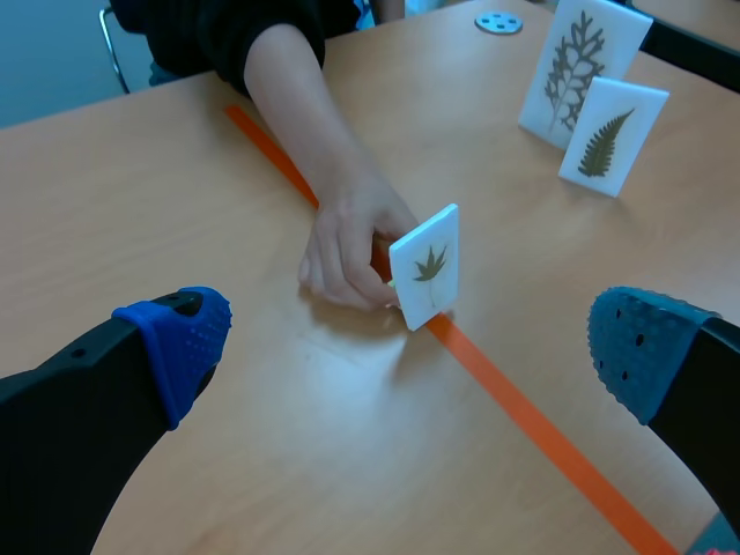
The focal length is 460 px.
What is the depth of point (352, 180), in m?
0.367
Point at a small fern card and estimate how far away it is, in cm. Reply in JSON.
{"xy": [620, 110], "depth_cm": 41.5}
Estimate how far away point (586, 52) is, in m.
0.446
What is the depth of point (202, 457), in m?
0.293
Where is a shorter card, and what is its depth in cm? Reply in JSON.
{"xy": [424, 257], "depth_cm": 30.5}
